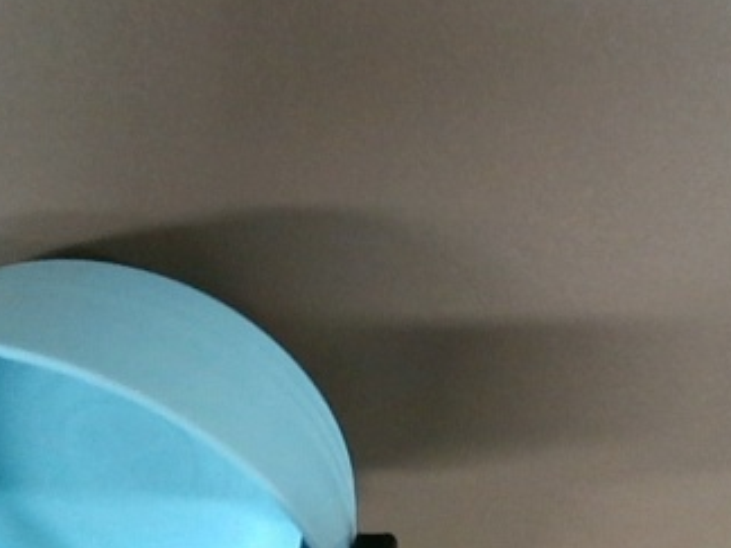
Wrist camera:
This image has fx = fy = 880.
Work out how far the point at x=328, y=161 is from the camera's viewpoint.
Approx. 146 millimetres
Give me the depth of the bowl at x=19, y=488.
Approx. 189 millimetres
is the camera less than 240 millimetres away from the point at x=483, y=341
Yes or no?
Yes
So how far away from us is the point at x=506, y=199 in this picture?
Approx. 147 millimetres
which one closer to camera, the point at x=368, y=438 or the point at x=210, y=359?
The point at x=210, y=359
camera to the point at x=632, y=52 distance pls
Approx. 133 millimetres
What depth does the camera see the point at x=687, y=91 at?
Approx. 135 millimetres
